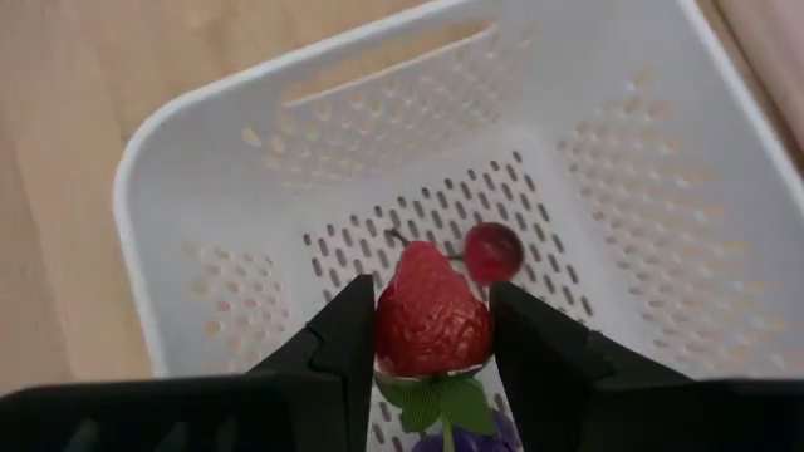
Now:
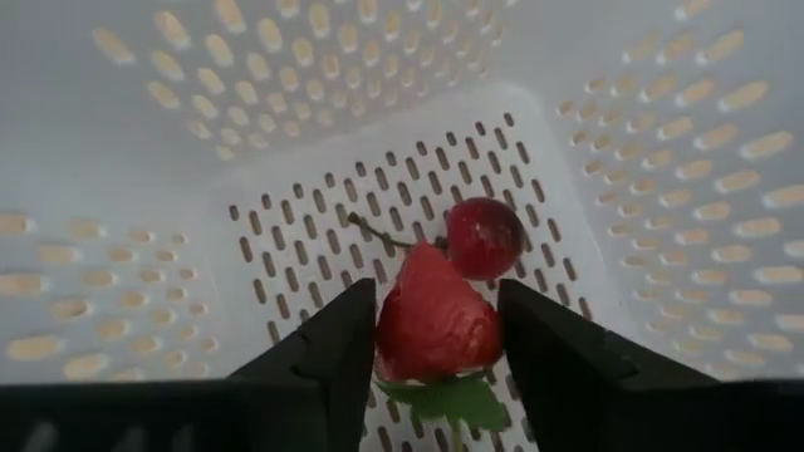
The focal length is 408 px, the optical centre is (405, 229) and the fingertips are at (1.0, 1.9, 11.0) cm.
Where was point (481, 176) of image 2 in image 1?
[497, 203]
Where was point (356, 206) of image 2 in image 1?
[400, 231]
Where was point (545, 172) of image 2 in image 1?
[548, 197]
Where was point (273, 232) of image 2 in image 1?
[337, 253]
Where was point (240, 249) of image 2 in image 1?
[312, 267]
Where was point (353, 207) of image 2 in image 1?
[398, 232]
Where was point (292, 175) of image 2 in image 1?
[347, 208]
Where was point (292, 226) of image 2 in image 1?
[351, 248]
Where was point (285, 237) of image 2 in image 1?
[346, 257]
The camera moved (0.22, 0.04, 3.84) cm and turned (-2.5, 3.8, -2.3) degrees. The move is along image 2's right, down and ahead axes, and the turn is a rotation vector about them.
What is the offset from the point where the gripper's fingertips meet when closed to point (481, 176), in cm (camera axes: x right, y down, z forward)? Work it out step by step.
Match in image 1: (497, 203)
Lens distortion: small
Corrected for the turn = (497, 203) rotated by (2.5, -3.8, 2.3) degrees = (471, 189)
Parallax in y = 189 − 176 = 13 px
Pixels from centre = 189 − 229 = -40 px
Depth = (focal length × move down − pixels from centre × move ahead) / parallax = (408 × 0.04 − (-40) × 3.84) / 13 = (16.32 − (-153.6)) / 13 = 169.92 / 13 = 13.1 cm
Right of the camera = (x − centre x) × depth / focal length = (481 − 405) × 13.1 / 408 = 2.4 cm
Down from the camera = (y − centre y) × depth / focal length = (176 − 229) × 13.1 / 408 = -1.7 cm
From the fingertips = (right, down, depth) − fingertips = (2.4, -1.7, 13.1) − (1.0, 1.9, 11.0) = (1.4, -3.6, 2.1) cm
Is that point where the fingertips would close? no
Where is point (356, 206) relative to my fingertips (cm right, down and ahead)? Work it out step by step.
Match in image 1: (400, 231)
Lens distortion: small
Corrected for the turn = (400, 231) rotated by (2.5, -3.8, 2.3) degrees = (373, 212)
Parallax in x = 373 − 356 = 17 px
Pixels from centre = 373 − 405 = -32 px
Depth = (focal length × move right − pixels from centre × move ahead) / parallax = (408 × 0.22 − (-32) × 3.84) / 17 = (89.76 − (-122.88)) / 17 = 212.64 / 17 = 12.5 cm
Right of the camera = (x − centre x) × depth / focal length = (356 − 405) × 12.5 / 408 = -1.5 cm
Down from the camera = (y − centre y) × depth / focal length = (206 − 229) × 12.5 / 408 = -0.7 cm
From the fingertips = (right, down, depth) − fingertips = (-1.5, -0.7, 12.5) − (1.0, 1.9, 11.0) = (-2.5, -2.6, 1.5) cm
Is that point where the fingertips would close? no
